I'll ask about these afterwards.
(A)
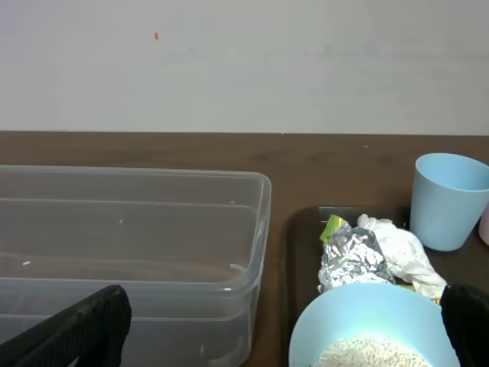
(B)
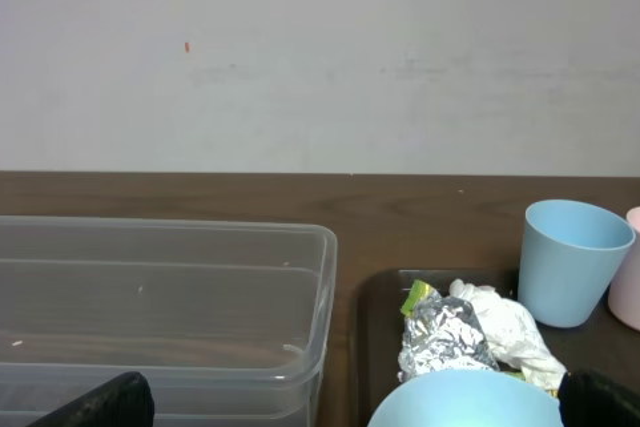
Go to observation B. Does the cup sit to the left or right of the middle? right
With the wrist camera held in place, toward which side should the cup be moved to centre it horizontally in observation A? left
